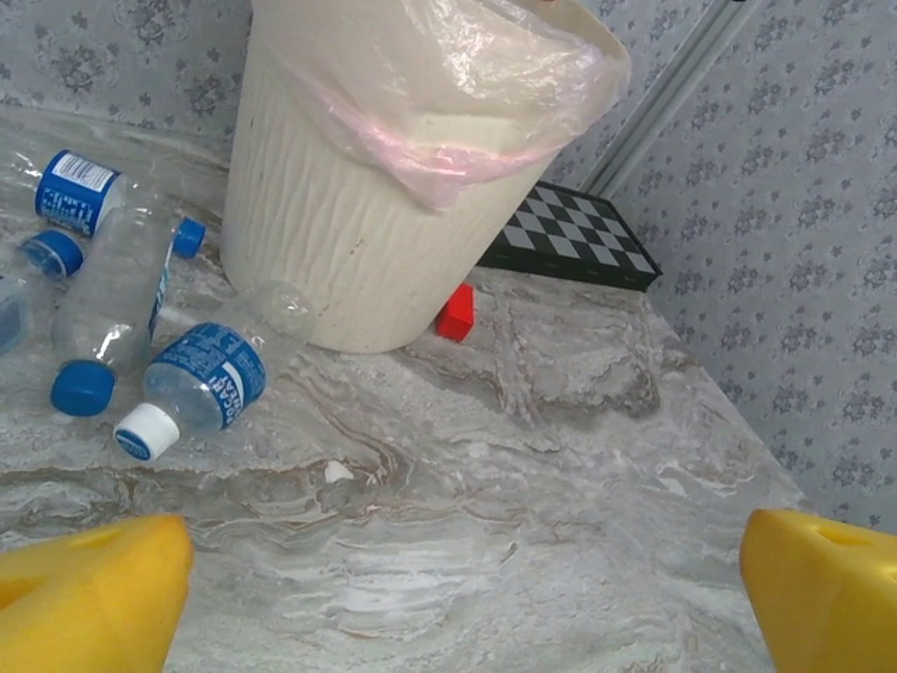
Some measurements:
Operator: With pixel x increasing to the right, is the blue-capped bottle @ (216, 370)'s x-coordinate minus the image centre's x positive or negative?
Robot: Negative.
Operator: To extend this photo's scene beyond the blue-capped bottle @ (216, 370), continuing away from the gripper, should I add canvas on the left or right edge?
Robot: Left.
